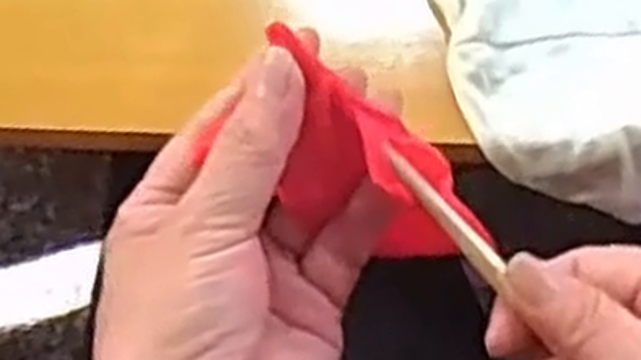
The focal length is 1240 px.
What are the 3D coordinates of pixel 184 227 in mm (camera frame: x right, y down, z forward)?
(-37, 13, 346)

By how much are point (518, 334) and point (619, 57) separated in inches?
5.17

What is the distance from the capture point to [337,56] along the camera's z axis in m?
0.46

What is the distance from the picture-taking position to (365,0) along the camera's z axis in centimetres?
47.1

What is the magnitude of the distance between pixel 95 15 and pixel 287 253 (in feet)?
0.46

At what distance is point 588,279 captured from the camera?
37.1cm

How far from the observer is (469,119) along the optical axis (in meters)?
0.44

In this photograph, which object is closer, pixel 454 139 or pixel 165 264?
pixel 165 264

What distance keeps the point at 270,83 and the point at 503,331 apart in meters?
0.10

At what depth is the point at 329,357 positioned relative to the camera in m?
0.38

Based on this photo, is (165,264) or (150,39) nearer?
(165,264)

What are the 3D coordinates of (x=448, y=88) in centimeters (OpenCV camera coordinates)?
(4.6, -3.3, 44.8)

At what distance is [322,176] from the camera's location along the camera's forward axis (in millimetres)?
376

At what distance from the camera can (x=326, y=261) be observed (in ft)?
1.27

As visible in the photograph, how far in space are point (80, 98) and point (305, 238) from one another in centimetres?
11.3

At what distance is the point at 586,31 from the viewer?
1.492ft

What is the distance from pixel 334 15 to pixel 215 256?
0.15 metres

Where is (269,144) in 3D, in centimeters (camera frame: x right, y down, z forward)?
(-1.5, -1.0, 35.4)

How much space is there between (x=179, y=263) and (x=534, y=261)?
10.4 centimetres

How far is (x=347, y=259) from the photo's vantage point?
15.29 inches
